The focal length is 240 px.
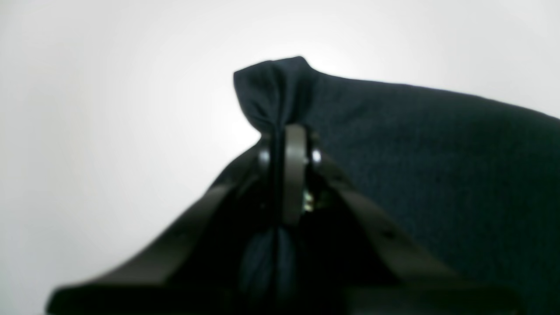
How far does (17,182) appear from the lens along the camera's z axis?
0.147m

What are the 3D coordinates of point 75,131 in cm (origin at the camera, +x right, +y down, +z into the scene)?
(-13.6, -1.9, 15.3)

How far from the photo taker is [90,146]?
0.497 feet

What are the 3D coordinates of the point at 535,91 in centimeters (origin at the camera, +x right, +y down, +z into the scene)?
(16.6, -4.6, 15.4)

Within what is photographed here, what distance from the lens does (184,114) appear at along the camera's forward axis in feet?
0.509

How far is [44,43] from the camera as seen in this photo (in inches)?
6.44

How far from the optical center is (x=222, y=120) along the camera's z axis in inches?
6.09

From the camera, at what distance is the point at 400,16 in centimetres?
16.6

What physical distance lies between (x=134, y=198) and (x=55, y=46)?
0.125 metres

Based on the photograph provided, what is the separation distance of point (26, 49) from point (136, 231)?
0.153 meters

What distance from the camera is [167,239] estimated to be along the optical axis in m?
0.061

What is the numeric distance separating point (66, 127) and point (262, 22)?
14.9cm

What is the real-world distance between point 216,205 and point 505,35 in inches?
8.67

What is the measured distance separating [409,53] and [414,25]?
0.073 ft

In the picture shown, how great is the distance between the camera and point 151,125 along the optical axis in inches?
6.06

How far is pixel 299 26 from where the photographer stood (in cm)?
16.5

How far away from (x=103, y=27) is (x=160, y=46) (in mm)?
45

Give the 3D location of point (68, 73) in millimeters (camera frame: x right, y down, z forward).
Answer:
(-148, -59, 160)
